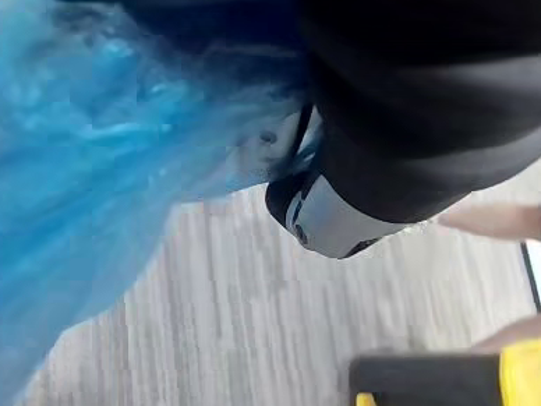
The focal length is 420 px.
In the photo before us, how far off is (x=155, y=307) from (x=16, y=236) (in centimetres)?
72.5

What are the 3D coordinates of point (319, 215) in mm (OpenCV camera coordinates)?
(10, 3, 87)

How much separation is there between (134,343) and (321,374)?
20.56 inches

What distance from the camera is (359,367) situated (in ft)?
3.935

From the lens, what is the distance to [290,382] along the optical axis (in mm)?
980

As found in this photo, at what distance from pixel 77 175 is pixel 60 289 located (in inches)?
1.32

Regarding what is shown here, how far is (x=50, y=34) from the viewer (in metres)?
0.068

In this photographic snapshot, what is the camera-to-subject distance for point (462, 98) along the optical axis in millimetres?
49

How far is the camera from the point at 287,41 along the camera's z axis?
2.77 inches

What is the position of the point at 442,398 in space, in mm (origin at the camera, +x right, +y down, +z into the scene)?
(423, 479, 1052)

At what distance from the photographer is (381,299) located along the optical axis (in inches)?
53.67

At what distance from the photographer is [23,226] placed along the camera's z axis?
8.1 centimetres

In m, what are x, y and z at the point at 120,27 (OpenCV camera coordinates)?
(-0.025, -0.029, 0.068)

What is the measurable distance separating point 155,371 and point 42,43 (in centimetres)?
76.9

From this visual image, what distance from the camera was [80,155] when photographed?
7.7cm

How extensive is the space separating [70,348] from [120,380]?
10.5 centimetres

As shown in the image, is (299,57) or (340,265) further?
(340,265)

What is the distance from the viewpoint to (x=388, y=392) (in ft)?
3.810

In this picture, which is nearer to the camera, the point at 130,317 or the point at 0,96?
the point at 0,96

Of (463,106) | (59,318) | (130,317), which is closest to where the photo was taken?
(463,106)

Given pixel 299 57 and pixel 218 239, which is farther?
pixel 218 239

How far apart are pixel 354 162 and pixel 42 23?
0.055 meters

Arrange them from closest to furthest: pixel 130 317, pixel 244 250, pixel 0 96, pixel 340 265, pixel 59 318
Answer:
pixel 0 96
pixel 59 318
pixel 130 317
pixel 244 250
pixel 340 265
